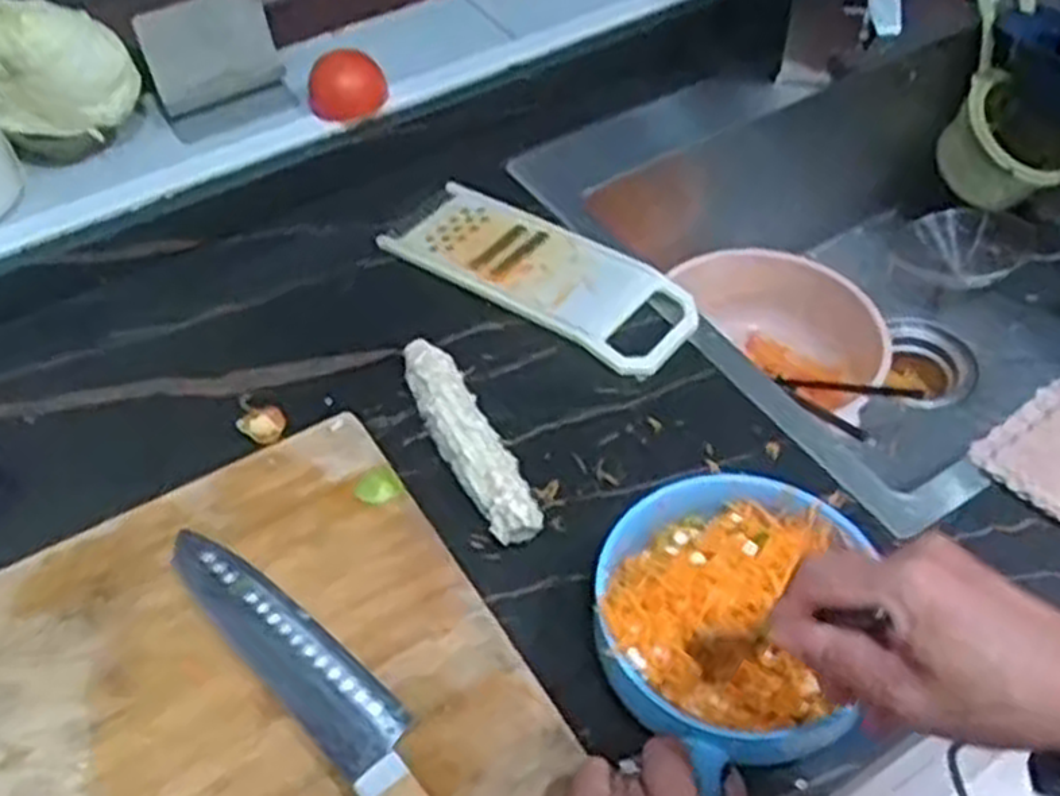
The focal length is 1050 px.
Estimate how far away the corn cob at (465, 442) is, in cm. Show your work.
Opposite edges: (407, 344), (531, 540)
True size ≈ 14.5 cm
Apparent size = √((531 − 407)² + (540 − 344)²) = 232 px
Depth = focal length × true size / apparent size = 1050 × 14.5 / 232 = 65.6 cm
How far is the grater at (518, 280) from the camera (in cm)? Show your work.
Opposite edges: (420, 209), (681, 344)
True size ≈ 21.4 cm
Apparent size = √((681 − 420)² + (344 − 209)²) = 294 px
Depth = focal length × true size / apparent size = 1050 × 21.4 / 294 = 76.4 cm
